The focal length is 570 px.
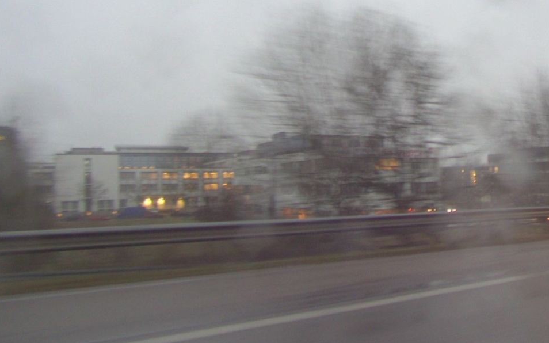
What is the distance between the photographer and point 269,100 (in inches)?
714

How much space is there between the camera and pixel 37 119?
3195cm

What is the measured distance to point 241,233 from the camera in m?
10.4

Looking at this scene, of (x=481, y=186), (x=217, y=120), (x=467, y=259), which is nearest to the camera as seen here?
(x=467, y=259)

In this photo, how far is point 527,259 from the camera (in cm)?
986

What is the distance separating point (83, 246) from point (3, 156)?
23.6 metres

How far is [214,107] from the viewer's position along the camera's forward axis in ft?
119

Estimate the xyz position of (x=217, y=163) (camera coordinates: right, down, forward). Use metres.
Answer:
(-3.39, -0.47, 36.66)

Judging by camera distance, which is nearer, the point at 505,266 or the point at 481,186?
the point at 505,266

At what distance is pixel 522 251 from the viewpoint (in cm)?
1107

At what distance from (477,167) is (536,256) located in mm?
16135

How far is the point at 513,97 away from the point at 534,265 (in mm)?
18585

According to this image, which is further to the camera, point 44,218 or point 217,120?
point 217,120

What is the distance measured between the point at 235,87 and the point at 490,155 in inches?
604

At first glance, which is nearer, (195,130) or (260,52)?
(260,52)

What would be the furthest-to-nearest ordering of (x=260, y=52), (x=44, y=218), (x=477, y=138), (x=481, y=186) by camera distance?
(x=44, y=218) → (x=481, y=186) → (x=477, y=138) → (x=260, y=52)

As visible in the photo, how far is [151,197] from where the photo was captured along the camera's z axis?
35057mm

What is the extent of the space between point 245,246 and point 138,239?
545 centimetres

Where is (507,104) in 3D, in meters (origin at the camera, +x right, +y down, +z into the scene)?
(10.05, -2.81, 23.44)

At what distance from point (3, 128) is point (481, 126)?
23.4m

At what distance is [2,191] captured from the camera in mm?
31603

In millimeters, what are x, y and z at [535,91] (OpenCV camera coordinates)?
(11227, -3350, 23134)

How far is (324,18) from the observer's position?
2352 mm
